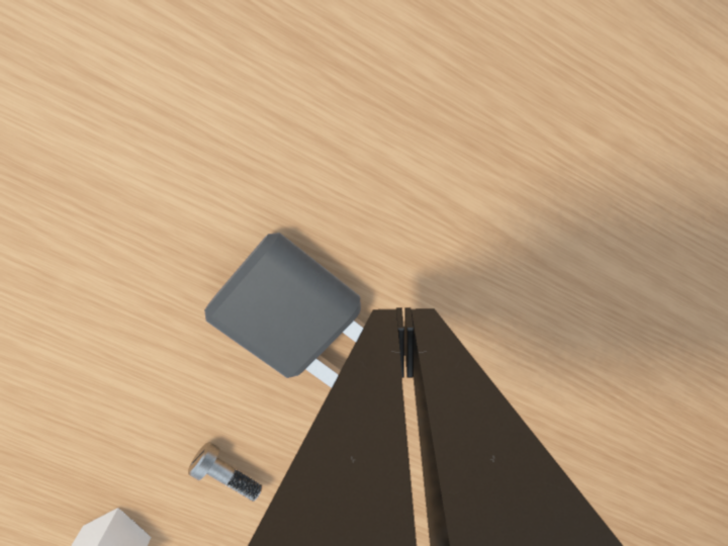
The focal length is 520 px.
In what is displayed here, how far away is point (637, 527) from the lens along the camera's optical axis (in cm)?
24.4

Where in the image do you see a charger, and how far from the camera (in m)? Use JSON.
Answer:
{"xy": [286, 309], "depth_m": 0.183}

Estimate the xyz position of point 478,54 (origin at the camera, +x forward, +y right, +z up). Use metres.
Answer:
(0.162, 0.036, 0.068)

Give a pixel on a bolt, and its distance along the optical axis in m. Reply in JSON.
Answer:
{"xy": [222, 472], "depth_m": 0.221}

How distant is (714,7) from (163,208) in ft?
0.614

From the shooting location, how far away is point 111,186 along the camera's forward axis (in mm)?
181

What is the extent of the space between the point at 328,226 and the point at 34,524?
0.210 metres

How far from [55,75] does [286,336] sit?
114 mm

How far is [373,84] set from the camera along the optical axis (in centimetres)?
16.6

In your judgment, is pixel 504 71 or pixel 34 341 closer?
pixel 504 71

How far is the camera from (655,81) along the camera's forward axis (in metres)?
0.165

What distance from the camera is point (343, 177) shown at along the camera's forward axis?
0.587 ft

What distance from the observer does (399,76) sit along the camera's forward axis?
0.165 meters

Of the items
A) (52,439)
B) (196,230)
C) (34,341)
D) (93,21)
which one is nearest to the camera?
(93,21)

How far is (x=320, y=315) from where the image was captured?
184 mm

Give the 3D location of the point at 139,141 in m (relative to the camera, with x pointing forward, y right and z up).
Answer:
(0.175, -0.076, 0.044)

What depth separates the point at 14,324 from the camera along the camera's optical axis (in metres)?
0.205

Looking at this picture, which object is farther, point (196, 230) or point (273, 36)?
point (196, 230)

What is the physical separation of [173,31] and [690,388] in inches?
9.16
